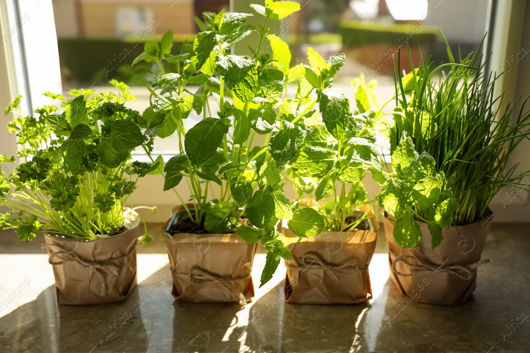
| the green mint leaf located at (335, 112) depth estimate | 80.3 cm |
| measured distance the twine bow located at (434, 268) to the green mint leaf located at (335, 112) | 27.9 cm |
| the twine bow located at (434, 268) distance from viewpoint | 92.2 cm |
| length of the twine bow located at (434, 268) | 13.4 cm |
